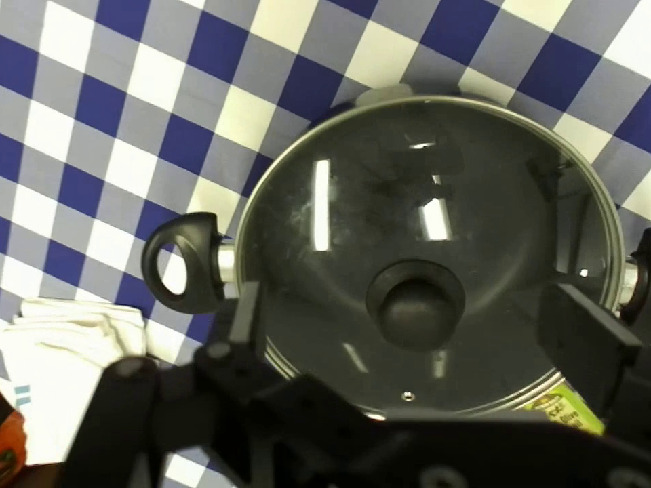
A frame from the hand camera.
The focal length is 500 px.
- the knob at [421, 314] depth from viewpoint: 0.291m
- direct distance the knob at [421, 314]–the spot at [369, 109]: 0.124m
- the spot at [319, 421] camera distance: 0.087m
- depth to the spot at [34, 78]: 0.425m
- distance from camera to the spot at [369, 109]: 0.293m
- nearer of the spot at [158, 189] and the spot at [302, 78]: The spot at [302, 78]
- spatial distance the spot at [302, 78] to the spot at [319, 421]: 0.346m
